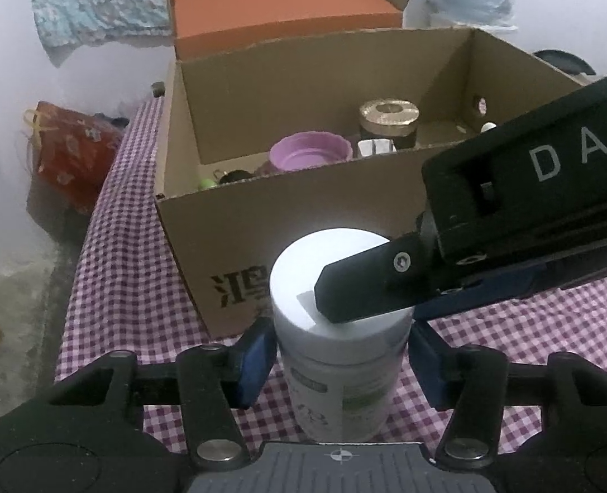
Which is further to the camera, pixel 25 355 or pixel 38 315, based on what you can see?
pixel 38 315

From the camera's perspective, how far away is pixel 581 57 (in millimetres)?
1627

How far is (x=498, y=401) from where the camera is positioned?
7.4cm

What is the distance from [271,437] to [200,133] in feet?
0.90

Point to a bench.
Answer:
(593,326)

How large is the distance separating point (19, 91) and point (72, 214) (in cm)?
38.2

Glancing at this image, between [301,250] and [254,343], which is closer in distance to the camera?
[254,343]

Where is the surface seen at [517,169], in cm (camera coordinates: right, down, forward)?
(3.2, -1.1, 5.6)

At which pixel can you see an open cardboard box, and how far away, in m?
(242, 219), 0.188 m

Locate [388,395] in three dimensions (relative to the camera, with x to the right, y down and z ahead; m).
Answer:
(0.031, 0.055, 0.145)

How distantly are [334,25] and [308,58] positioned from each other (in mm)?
376

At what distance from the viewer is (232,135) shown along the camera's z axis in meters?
0.38

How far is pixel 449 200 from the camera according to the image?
0.215 ft

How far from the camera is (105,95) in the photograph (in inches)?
50.51

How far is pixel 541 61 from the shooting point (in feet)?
0.93

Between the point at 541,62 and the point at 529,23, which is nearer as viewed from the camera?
the point at 541,62

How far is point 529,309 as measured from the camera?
238 millimetres

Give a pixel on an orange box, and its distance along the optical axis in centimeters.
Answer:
(281,7), 65.5 centimeters

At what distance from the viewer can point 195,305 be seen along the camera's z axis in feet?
0.72

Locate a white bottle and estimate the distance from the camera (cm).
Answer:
[342,338], 11.3 cm

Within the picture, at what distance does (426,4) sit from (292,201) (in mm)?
1534
